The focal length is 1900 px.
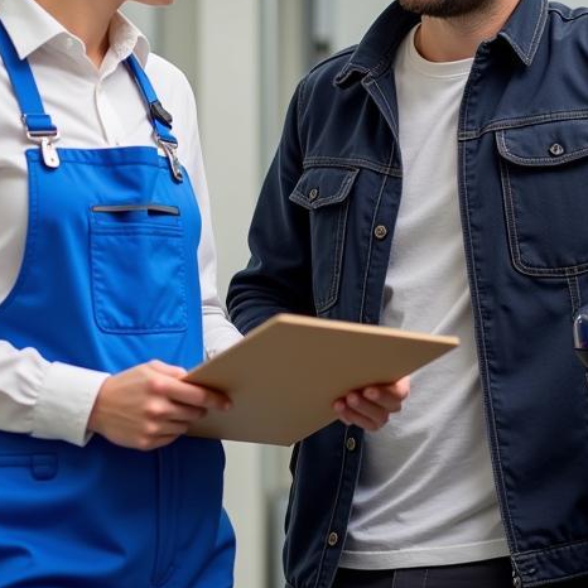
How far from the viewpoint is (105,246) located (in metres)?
2.03

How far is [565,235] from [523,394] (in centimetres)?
20

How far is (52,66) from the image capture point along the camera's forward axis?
2.11m

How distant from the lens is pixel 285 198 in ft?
8.26

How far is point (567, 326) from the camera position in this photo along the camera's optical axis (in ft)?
7.26

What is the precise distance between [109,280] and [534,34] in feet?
2.09

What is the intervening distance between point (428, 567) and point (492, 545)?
0.08m

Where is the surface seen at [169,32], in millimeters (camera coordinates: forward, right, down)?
(8710, -565, -1193)

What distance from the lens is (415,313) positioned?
2.28m

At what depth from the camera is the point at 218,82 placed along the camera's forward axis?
838cm

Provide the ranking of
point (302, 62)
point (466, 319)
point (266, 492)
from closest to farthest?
point (466, 319) → point (266, 492) → point (302, 62)

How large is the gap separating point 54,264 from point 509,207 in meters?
0.55

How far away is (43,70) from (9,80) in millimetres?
64

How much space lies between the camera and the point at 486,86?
7.54 feet

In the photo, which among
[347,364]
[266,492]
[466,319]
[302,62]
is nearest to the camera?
[347,364]

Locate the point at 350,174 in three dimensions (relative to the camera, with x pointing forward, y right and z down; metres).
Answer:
(2.33, 0.07, -0.15)

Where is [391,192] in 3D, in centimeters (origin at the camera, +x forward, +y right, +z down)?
(230, 12, -12)

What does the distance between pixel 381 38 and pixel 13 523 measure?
81cm

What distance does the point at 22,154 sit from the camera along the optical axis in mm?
2016

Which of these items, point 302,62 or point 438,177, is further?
point 302,62

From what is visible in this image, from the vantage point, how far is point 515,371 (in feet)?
7.18

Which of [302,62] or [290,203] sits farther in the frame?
[302,62]

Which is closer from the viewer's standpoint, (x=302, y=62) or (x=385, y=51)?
(x=385, y=51)
